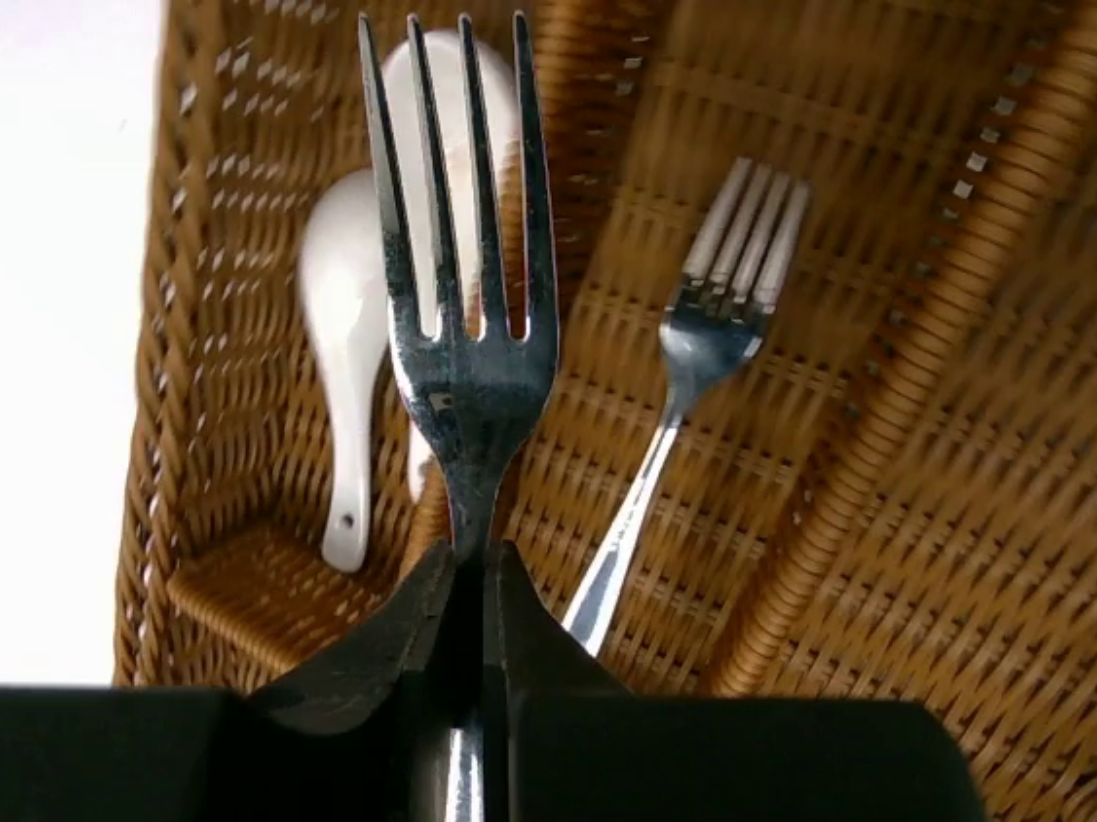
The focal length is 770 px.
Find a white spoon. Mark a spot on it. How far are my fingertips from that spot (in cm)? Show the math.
Where the fingertips would meet: at (473, 560), depth: about 14.9 cm
White spoon: at (341, 248), depth: about 22.5 cm
Ahead = object depth - fingertip depth = 22.5 - 14.9 = 7.6 cm
Right of the fingertips: about -4.2 cm
Down from the fingertips: about -8.2 cm
Straight-line distance = sqrt(ahead^2 + right^2 + down^2) = sqrt(7.6^2 + (-4.2)^2 + (-8.2)^2) = 11.9 cm
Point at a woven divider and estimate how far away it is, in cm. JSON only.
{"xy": [879, 524], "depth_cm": 19.8}
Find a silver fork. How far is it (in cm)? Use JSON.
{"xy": [741, 254], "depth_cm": 19.0}
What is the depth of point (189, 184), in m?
0.20
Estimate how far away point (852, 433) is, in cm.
14.9
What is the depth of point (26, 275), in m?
0.34
